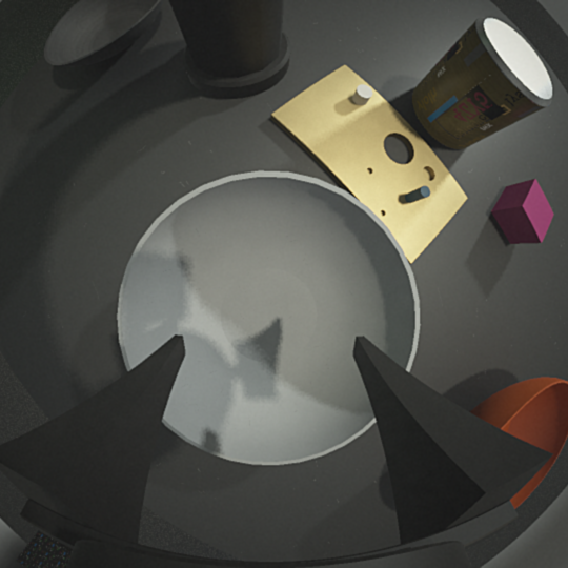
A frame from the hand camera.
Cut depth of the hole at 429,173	0.3in
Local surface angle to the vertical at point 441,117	0 degrees
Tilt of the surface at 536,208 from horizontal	0 degrees
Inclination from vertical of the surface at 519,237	0 degrees
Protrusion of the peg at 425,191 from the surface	1.0in
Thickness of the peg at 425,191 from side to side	0.3in
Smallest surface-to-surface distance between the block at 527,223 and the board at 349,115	1.5in
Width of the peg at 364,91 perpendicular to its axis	0.5in
